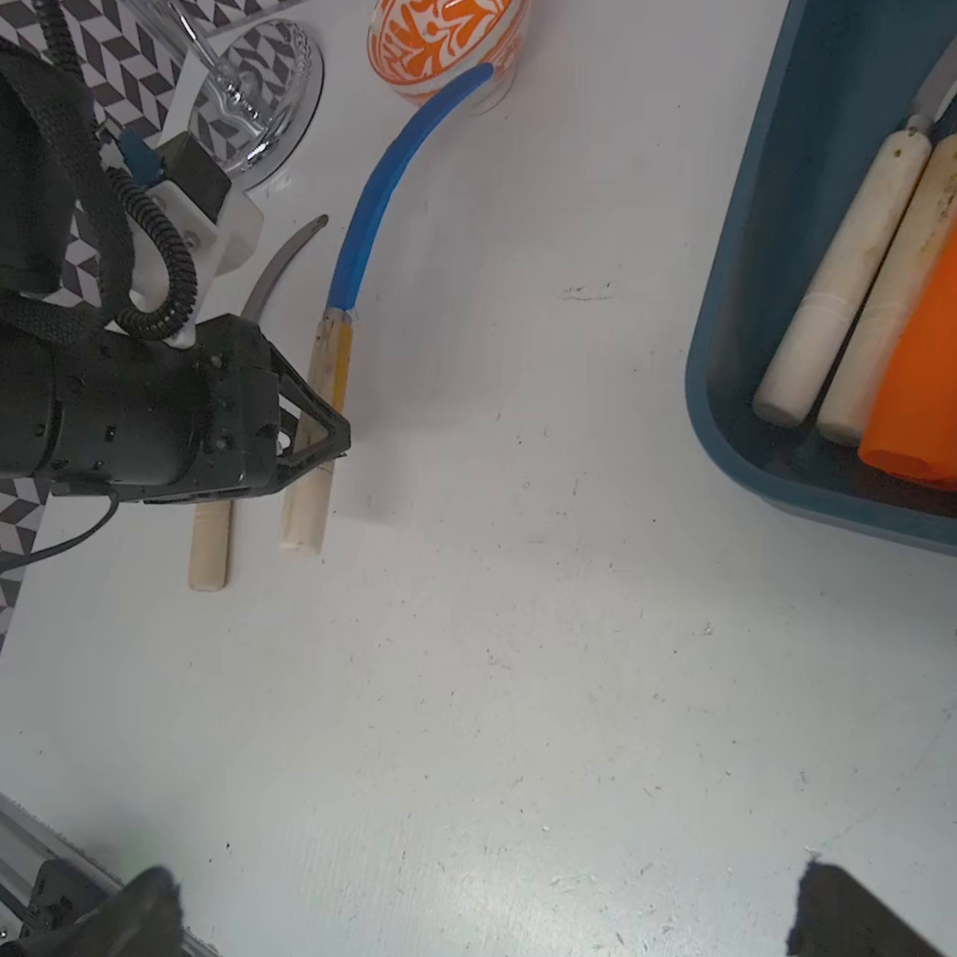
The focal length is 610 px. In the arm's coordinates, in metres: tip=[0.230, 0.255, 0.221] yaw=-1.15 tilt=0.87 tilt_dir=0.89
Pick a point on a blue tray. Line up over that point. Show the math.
Blue tray: at (864, 37)
Where the gripper would land: (670, 785)
Error right in the picture ≈ 0.123 m
Error up in the picture ≈ 0.322 m
Picture right, in the arm's axes = (cos(yaw), sin(yaw)) = (cos(-1.15), sin(-1.15)) = (0.408, -0.913)
Picture up, in the arm's axes = (-sin(yaw), cos(yaw)) = (0.913, 0.408)
Move = error right × picture right + error up × picture up = 0.123 × (0.408, -0.913) + 0.322 × (0.913, 0.408) = (0.344, 0.019) m
Goal = tip + move = (0.230, 0.255) + (0.344, 0.019) = (0.574, 0.274) m
Length of the move = √(0.344² + 0.019²) = 0.345 m
Lined up to begin with (within 0.02 m)? 0.345 ≥ 0.02, so no
